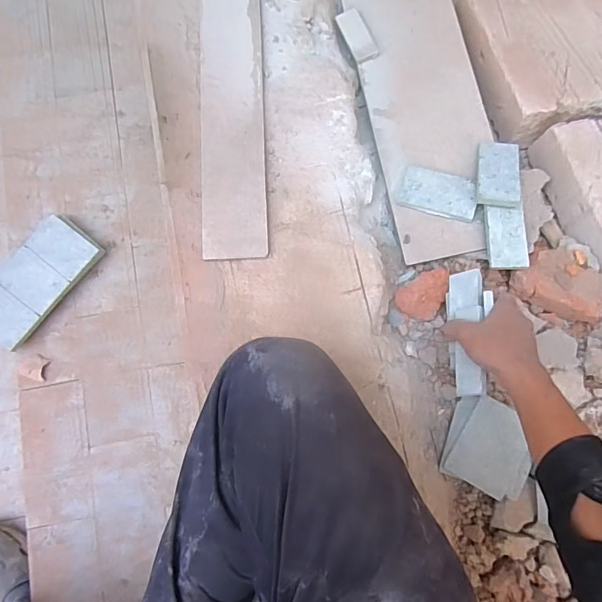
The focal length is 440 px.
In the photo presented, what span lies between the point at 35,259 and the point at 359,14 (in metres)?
0.612

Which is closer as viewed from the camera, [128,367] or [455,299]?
[455,299]

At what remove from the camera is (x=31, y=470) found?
64.8cm

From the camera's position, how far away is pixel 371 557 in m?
0.324

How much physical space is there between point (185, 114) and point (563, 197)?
52.4 cm

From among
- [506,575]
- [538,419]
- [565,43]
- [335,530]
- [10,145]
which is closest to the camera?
[335,530]

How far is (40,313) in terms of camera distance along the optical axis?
671mm

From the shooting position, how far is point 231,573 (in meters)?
0.386

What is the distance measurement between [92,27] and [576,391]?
3.271 ft

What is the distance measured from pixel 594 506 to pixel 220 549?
11.85 inches

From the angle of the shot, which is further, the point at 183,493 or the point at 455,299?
the point at 455,299

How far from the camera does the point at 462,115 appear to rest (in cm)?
62.0

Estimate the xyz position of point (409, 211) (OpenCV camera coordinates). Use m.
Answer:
(0.146, -0.120, 0.599)

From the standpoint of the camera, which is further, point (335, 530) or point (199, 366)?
point (199, 366)

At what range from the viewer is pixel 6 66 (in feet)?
2.696

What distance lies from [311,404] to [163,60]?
531 mm

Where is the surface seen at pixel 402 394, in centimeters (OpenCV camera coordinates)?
(12.0, 11.2, 51.3)

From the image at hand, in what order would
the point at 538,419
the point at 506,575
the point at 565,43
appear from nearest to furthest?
the point at 538,419, the point at 506,575, the point at 565,43

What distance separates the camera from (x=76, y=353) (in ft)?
2.266

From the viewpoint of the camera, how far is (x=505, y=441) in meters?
0.503

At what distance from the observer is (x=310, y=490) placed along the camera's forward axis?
0.329 meters

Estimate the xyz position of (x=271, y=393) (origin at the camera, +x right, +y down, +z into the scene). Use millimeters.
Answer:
(-23, 73, 342)

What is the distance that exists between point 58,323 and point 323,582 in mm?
579
